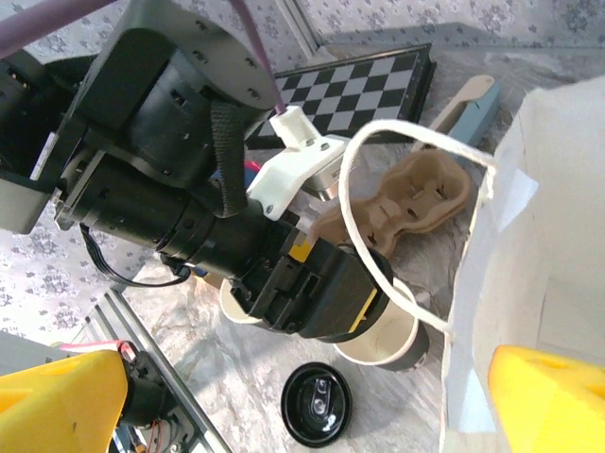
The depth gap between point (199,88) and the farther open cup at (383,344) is 29 centimeters.
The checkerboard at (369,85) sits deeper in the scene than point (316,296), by 40 centimeters.
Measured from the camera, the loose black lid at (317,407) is 43 centimeters away.
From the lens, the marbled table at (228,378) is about 52 centimeters away.
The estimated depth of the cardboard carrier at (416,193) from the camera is 51 centimeters.
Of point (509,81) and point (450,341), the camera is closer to point (450,341).
